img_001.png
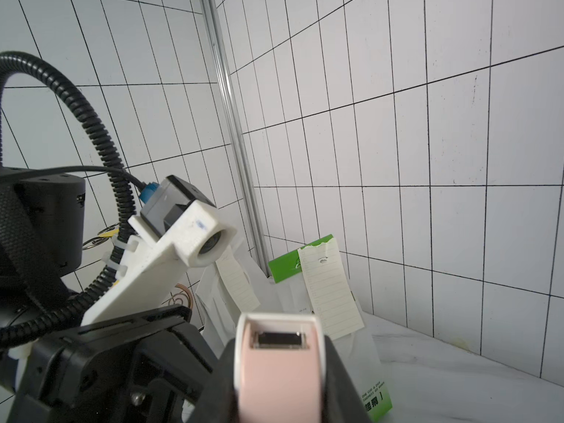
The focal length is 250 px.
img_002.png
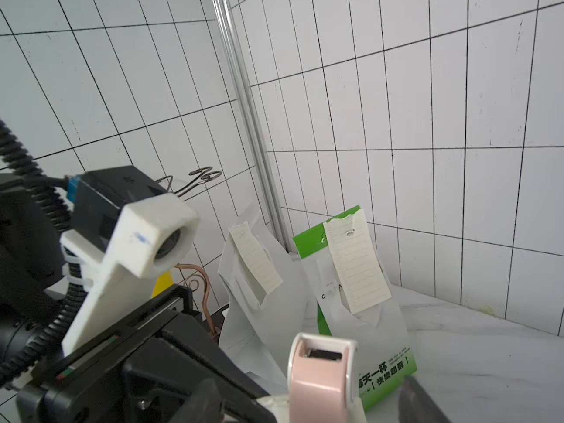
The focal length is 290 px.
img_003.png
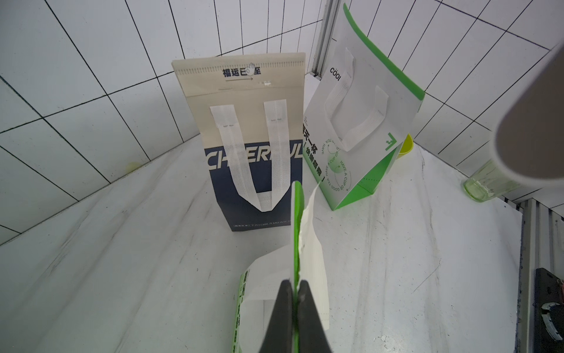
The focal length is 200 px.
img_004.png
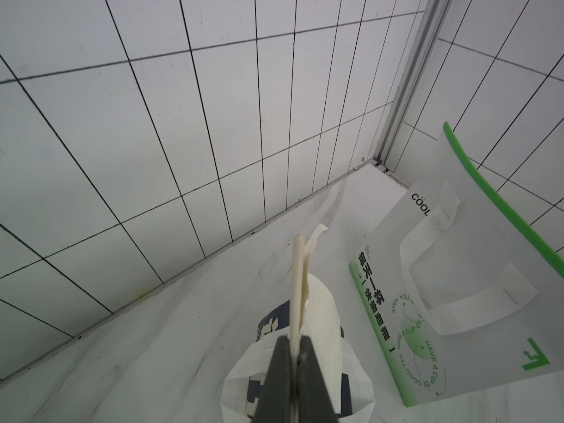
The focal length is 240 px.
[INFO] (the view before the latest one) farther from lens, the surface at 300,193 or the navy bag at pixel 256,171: the navy bag at pixel 256,171
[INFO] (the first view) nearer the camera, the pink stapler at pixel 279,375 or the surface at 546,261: the pink stapler at pixel 279,375
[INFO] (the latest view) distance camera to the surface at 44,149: 21.4 centimeters
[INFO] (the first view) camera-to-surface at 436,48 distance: 37.8 centimeters
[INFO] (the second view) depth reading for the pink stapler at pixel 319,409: 11.4 centimeters
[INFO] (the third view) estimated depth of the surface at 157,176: 38.3 centimeters
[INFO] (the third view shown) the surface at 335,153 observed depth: 36.8 centimeters
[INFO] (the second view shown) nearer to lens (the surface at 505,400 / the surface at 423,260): the surface at 505,400
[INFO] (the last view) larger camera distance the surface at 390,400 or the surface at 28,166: the surface at 390,400
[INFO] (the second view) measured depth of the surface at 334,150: 66.1 centimeters
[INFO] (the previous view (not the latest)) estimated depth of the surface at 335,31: 62.0 centimeters
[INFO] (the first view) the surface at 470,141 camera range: 38.3 centimeters
